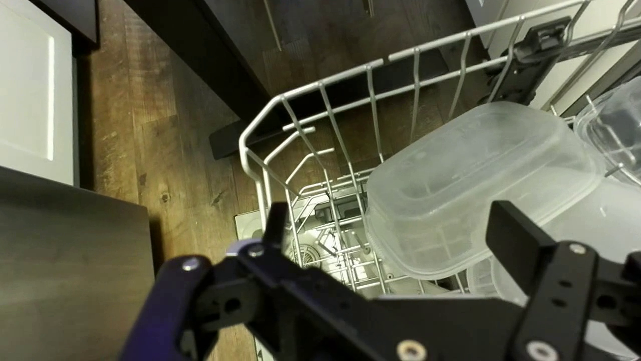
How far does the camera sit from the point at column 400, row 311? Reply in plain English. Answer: The distance between the lens and the point at column 400, row 311 is 8.9 cm.
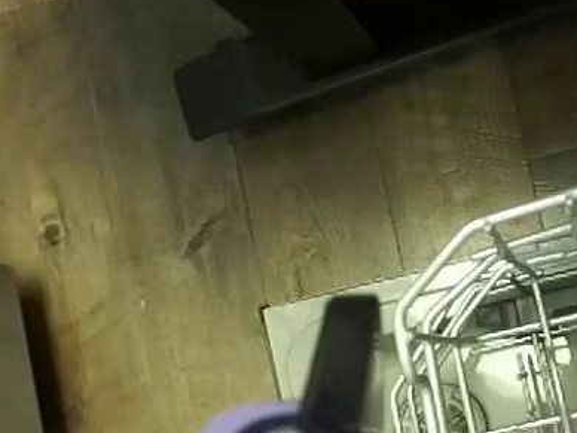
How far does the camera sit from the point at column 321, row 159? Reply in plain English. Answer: The distance between the lens and the point at column 321, row 159 is 121.5 cm.
